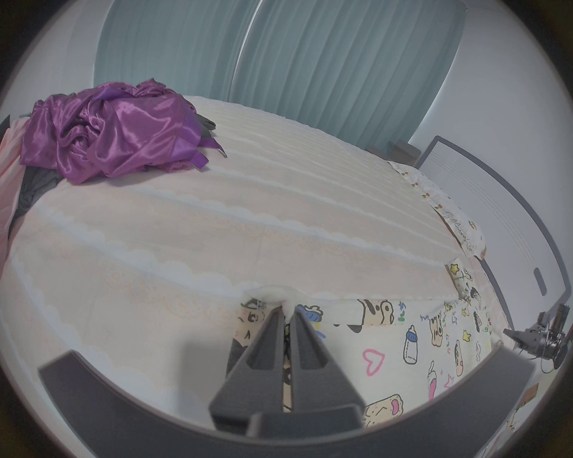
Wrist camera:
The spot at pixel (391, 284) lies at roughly 14.9 cm from the camera.
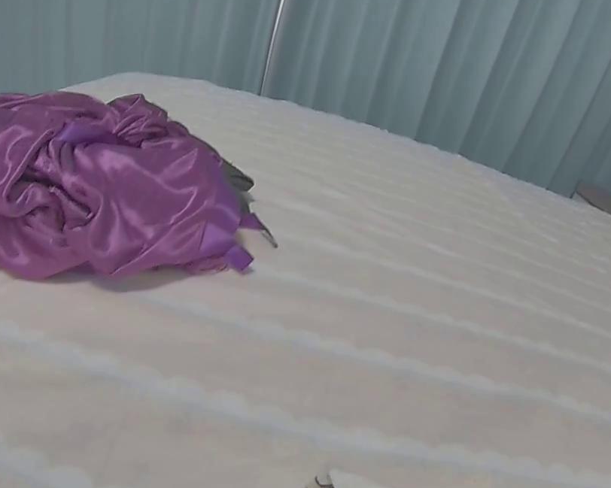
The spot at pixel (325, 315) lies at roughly 31.8 cm from the camera.
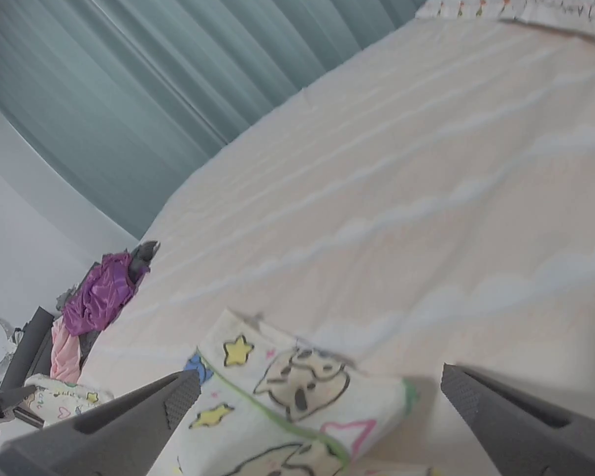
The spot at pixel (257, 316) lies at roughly 18.4 cm from the camera.
